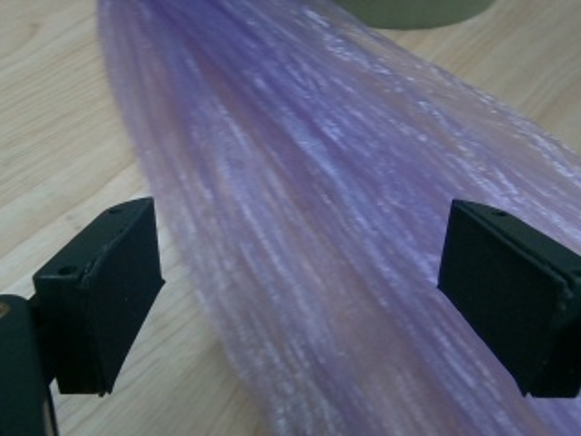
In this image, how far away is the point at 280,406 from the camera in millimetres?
119

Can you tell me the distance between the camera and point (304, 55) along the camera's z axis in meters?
0.202

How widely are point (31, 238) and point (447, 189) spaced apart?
16.4 cm

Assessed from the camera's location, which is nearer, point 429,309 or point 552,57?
point 429,309

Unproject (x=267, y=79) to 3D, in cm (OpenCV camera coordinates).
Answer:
(-1.1, -6.7, 19.1)

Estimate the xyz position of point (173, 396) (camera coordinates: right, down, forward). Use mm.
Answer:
(-36, 55, 119)

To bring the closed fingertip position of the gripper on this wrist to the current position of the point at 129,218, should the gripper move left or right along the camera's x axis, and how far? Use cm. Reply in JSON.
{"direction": "left", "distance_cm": 3.7}

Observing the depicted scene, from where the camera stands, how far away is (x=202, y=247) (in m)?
0.142

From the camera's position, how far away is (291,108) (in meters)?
0.182

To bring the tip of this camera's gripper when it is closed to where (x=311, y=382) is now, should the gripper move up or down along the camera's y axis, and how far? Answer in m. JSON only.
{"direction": "down", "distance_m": 0.041}

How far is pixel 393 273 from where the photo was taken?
0.137 m

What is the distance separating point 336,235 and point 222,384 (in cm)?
6.4

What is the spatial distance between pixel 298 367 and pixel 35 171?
13.0 centimetres

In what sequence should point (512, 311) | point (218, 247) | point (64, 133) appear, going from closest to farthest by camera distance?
1. point (512, 311)
2. point (218, 247)
3. point (64, 133)

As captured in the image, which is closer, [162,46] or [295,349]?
[295,349]

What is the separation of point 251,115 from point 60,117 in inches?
3.37

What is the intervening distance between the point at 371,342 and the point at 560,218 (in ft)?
0.338

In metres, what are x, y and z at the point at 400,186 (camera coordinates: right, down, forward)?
(0.045, -0.013, 0.164)

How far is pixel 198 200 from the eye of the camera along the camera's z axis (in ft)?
0.495

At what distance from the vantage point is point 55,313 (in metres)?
0.063

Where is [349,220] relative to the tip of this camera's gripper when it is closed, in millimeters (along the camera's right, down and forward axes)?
(19, -7, 36)

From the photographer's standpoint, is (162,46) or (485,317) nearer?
(485,317)

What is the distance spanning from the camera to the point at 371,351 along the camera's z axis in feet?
0.385

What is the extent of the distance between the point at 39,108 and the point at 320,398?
0.170 metres

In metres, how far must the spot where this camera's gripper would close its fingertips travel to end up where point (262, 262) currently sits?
0.026

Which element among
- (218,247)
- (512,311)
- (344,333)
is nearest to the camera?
(512,311)

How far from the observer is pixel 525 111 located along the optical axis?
196 mm
